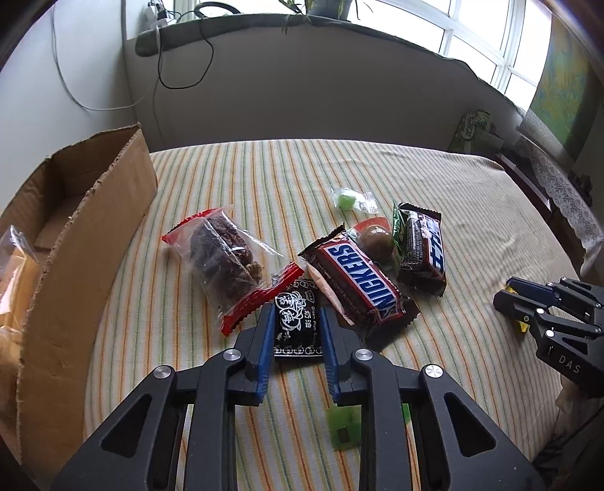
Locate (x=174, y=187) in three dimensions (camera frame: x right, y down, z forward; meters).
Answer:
(-0.110, -0.057, 0.183)

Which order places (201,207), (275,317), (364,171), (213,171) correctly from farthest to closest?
(364,171)
(213,171)
(201,207)
(275,317)

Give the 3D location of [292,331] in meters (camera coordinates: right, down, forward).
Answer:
(-0.003, 0.040, 0.110)

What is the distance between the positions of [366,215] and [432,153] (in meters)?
0.21

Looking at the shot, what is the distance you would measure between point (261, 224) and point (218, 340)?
3.41 inches

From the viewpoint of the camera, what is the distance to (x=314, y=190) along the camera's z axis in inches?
7.66

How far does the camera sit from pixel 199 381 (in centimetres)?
6.1

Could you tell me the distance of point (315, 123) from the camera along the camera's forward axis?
592mm

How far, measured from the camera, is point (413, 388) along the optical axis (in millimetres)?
60

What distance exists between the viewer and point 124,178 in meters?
0.12

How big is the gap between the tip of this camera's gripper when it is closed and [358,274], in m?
0.04

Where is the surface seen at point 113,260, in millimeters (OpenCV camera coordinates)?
(-124, 6, 121)

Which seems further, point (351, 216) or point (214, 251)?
point (351, 216)

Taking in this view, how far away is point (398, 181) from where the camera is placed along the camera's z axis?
220 millimetres

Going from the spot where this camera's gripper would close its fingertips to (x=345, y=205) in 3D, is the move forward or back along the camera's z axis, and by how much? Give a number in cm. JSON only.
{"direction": "forward", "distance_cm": 4.8}

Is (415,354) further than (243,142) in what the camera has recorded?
No

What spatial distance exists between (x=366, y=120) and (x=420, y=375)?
72.0 centimetres

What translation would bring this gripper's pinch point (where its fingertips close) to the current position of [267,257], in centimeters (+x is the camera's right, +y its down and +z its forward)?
(-1.8, -3.1, 0.6)

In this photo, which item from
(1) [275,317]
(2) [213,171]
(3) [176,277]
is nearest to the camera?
(1) [275,317]

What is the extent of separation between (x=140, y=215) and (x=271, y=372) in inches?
5.98

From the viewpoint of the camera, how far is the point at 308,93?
20.34 inches

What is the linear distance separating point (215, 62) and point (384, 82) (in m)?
0.47

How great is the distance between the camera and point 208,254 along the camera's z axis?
11.9 centimetres

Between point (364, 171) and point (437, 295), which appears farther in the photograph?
point (364, 171)

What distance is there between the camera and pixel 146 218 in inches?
6.29

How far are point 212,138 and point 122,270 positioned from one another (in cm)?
55.6

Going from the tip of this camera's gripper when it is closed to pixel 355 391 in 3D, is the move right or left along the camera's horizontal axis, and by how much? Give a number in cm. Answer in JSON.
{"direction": "right", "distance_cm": 1.9}
